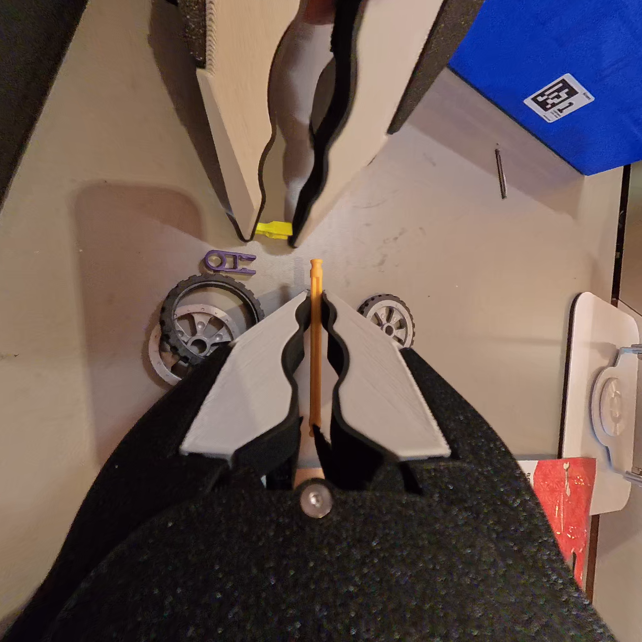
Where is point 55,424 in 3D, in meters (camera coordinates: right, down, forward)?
(-0.103, 0.040, 0.106)

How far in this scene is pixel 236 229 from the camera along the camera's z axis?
13.9 centimetres

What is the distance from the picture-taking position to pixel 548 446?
0.263 meters

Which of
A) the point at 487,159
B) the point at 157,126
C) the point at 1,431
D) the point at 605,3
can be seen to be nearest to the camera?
the point at 1,431

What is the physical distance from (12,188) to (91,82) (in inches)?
2.16

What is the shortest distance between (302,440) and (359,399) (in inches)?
3.57

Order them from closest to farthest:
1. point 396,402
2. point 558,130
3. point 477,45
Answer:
point 396,402 < point 477,45 < point 558,130

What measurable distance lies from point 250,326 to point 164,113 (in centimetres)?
10.4

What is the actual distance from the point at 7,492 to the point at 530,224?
0.378 metres

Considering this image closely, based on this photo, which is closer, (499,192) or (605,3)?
(605,3)

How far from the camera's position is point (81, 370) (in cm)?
11.0

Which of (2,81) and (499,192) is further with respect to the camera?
(499,192)

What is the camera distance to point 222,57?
82mm

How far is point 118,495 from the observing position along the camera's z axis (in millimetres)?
54

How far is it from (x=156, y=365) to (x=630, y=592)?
22.83 inches

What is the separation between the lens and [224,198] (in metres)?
0.137

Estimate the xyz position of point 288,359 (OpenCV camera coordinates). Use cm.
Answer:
(-1.1, 1.3, 9.3)

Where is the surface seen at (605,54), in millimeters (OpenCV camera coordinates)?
(186, -174, 185)

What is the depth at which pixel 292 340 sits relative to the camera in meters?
0.099

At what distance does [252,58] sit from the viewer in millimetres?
84

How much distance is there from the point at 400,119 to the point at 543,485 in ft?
1.016

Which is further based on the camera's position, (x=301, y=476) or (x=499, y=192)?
(x=499, y=192)

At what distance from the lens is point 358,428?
6.9 centimetres
